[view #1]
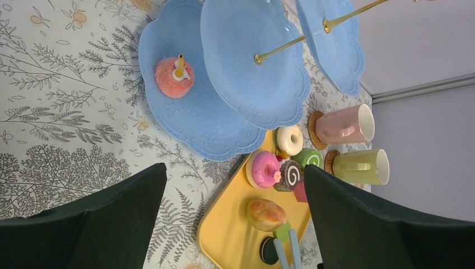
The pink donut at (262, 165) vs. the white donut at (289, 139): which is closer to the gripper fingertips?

pink donut

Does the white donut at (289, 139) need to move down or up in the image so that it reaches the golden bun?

down

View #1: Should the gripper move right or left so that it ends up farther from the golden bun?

left

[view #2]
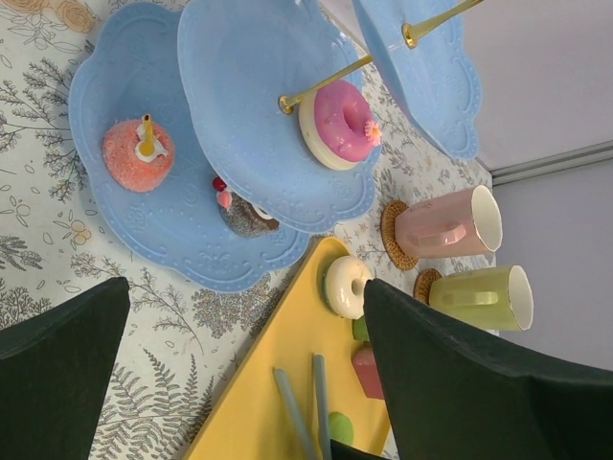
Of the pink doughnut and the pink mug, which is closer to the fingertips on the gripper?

pink doughnut

